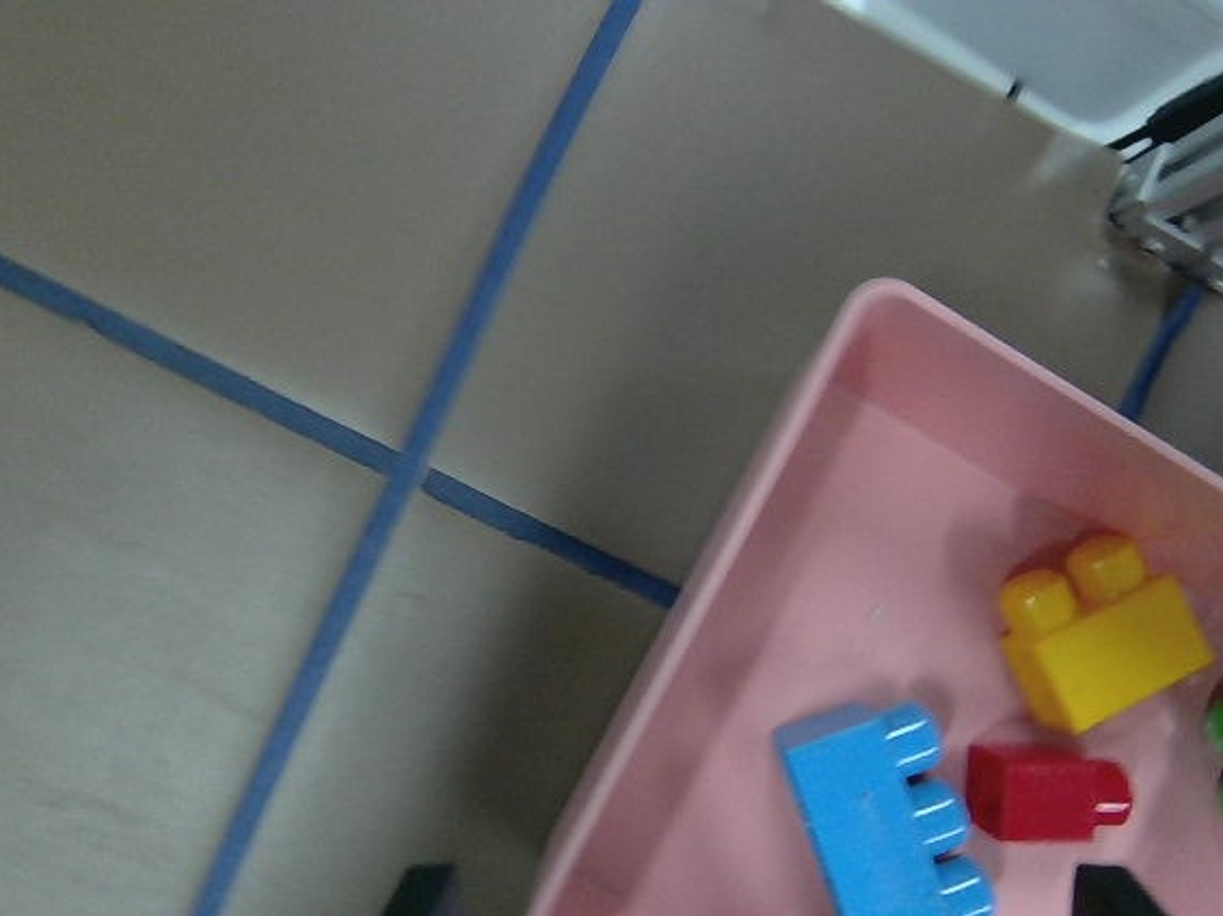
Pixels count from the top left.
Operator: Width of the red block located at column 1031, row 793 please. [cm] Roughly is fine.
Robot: 4 cm.
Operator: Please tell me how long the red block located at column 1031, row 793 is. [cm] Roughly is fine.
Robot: 6 cm.
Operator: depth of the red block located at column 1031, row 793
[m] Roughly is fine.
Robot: 0.37 m.
